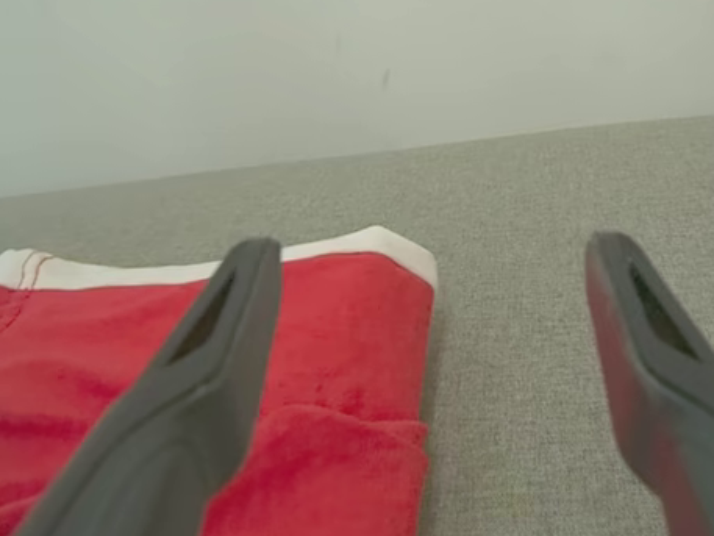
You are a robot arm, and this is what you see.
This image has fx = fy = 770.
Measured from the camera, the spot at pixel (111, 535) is 69 millimeters away.
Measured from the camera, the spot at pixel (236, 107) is 675 millimeters away.
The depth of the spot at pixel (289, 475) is 208 millimeters.
